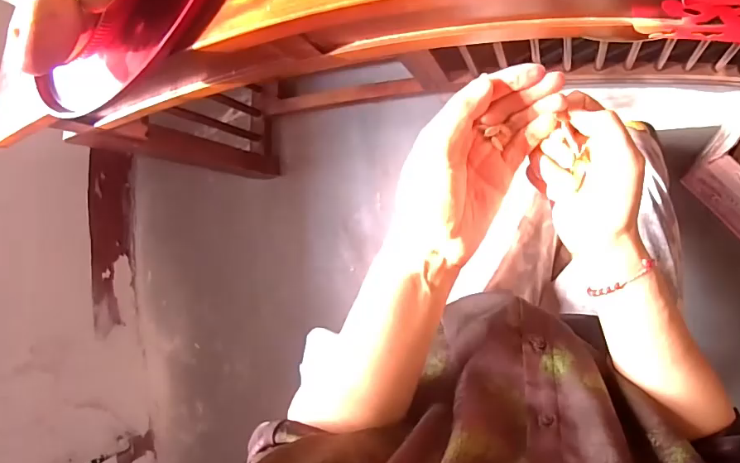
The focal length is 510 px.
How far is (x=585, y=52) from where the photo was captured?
33.82 inches

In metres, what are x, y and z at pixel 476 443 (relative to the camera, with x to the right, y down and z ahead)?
(0.060, 0.125, 0.279)

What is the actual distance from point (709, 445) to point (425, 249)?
25.8 centimetres

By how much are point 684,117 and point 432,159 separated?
0.88m

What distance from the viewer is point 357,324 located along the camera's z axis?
1.214ft

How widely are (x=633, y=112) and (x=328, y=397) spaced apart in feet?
2.89

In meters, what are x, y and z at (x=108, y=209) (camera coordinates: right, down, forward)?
(-0.724, -0.082, 1.267)

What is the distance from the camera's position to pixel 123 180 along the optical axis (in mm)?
1324

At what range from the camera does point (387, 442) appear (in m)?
0.33

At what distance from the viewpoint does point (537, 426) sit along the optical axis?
30.8 cm

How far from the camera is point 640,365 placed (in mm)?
330

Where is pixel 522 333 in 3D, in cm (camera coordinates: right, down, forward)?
(11.9, 8.0, 38.3)

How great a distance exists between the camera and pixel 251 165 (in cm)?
119.6

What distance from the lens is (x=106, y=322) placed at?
1208mm

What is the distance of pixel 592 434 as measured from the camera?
0.28 meters
